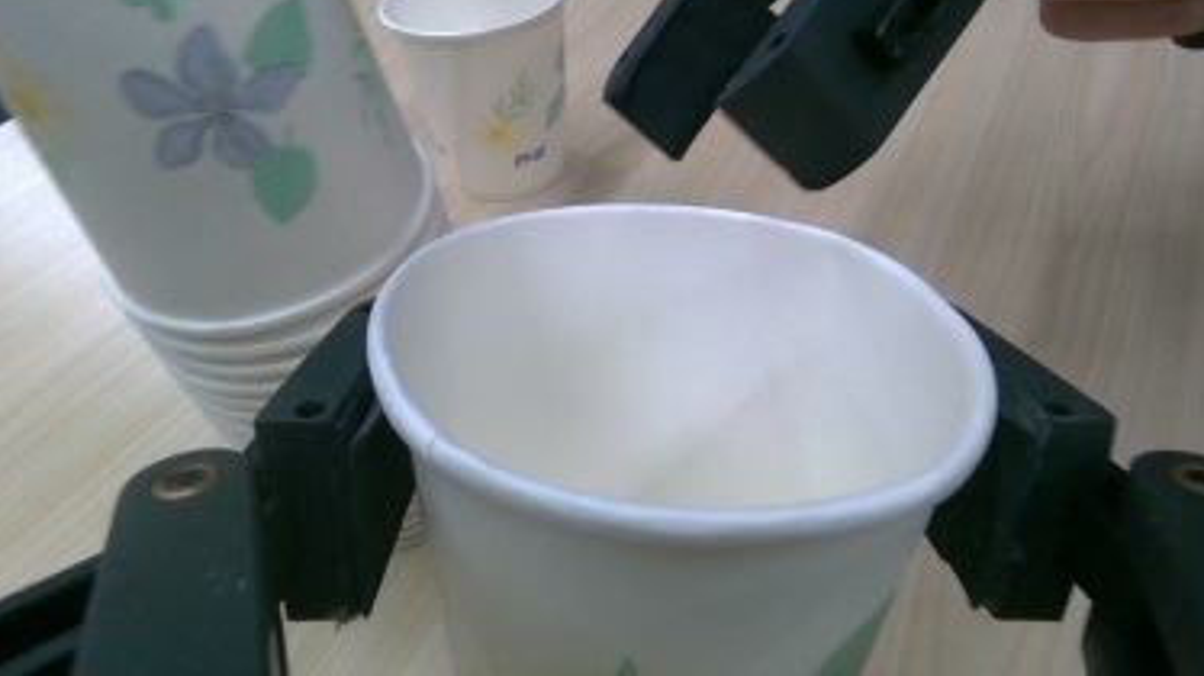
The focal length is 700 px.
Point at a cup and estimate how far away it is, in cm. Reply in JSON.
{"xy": [684, 384], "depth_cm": 11.0}
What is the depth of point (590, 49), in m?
0.398
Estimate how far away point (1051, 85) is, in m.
0.328
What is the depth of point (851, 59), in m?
0.111
